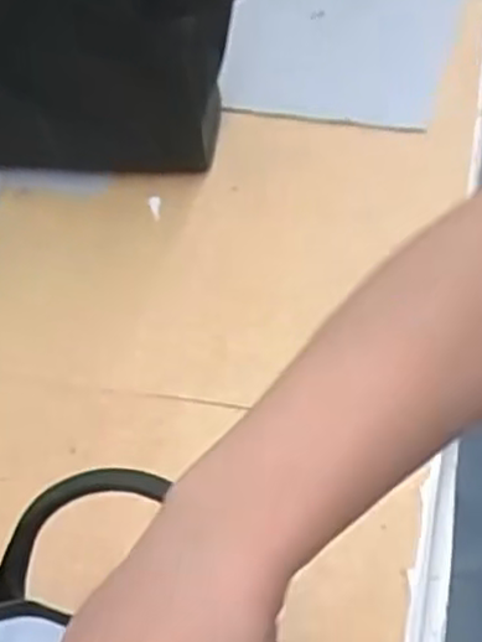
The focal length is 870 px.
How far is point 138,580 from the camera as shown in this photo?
271 millimetres

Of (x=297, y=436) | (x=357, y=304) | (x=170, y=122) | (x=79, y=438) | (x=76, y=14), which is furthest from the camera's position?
(x=170, y=122)

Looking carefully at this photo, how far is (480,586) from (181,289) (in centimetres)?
43.2

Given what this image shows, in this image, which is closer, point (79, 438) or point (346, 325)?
point (346, 325)

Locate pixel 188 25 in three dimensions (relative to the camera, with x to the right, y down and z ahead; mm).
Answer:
(-43, -243, 769)

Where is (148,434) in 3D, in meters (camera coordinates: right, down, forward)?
(-0.070, 0.087, 0.654)

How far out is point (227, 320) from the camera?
72.9 cm

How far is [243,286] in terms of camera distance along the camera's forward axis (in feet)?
2.498

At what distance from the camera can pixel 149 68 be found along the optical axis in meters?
0.789

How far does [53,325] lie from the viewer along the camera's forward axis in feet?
2.352

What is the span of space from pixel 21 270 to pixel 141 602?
536mm

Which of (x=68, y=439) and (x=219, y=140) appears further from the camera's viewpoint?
(x=219, y=140)

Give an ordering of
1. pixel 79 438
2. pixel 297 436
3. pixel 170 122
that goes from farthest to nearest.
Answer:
pixel 170 122, pixel 79 438, pixel 297 436

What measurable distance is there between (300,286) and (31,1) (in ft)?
1.057

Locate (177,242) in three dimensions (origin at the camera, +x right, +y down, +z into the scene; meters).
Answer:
(-0.057, -0.068, 0.802)

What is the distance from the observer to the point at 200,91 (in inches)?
32.21

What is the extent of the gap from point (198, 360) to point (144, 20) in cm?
28.6

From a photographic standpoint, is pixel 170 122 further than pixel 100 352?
Yes

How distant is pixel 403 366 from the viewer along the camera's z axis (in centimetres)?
29.6

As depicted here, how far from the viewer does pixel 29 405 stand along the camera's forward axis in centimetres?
67.4

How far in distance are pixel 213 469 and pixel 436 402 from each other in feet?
0.264

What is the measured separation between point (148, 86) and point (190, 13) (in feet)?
0.242

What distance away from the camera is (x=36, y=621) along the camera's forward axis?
1.164 ft
